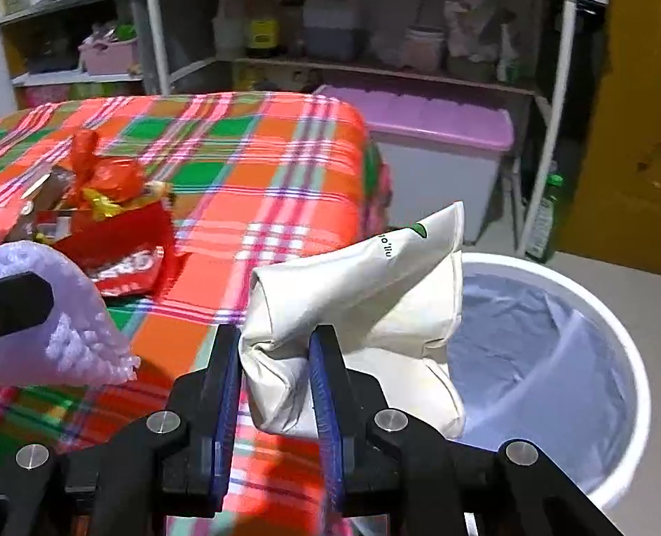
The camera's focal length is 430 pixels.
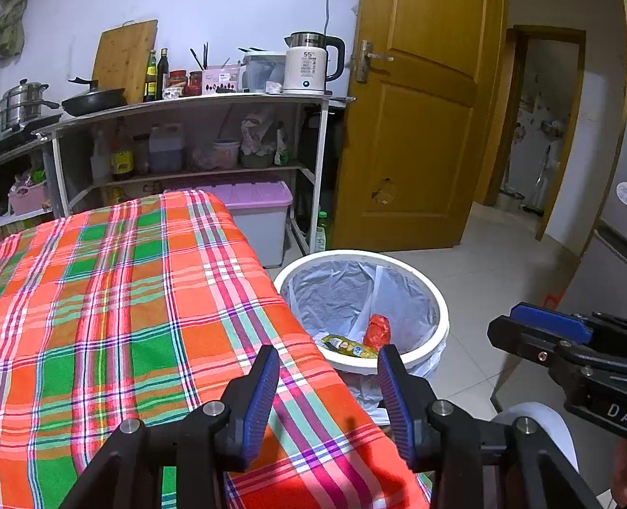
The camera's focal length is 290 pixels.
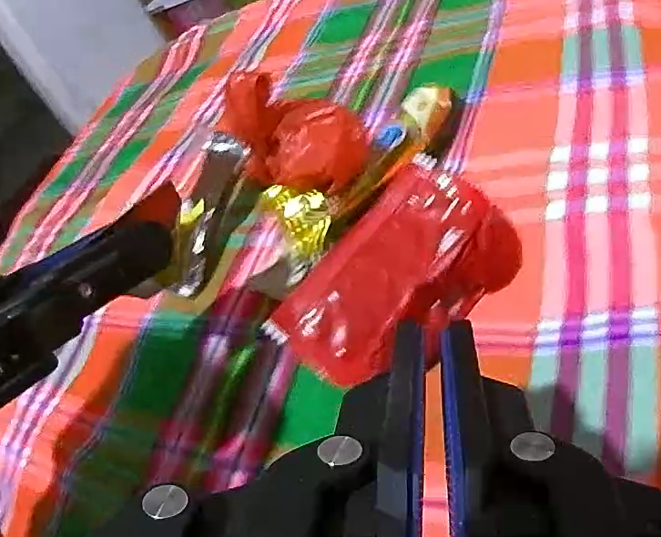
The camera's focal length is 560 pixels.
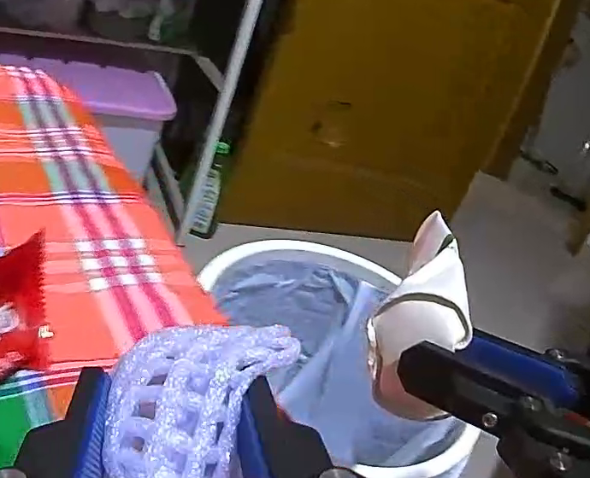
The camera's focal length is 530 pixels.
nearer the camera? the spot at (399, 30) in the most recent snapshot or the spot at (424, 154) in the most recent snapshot The spot at (399, 30) in the most recent snapshot.
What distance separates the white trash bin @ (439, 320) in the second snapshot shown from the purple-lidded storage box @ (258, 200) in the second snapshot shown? Approximately 0.866 m.
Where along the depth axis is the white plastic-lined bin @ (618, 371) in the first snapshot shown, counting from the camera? Approximately 0.278 m.
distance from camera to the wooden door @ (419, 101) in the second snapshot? Approximately 1.089 m.
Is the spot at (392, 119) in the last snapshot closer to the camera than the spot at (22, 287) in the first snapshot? No.
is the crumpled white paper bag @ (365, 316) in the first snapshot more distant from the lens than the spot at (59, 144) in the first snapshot No.
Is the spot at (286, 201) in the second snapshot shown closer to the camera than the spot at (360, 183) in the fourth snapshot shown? Yes.
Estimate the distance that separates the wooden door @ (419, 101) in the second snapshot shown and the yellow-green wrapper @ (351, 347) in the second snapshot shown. Approximately 1.133 m.
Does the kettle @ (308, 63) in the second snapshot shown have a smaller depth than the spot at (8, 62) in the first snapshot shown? Yes.
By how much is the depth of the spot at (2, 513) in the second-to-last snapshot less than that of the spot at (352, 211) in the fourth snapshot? 1.250 m.
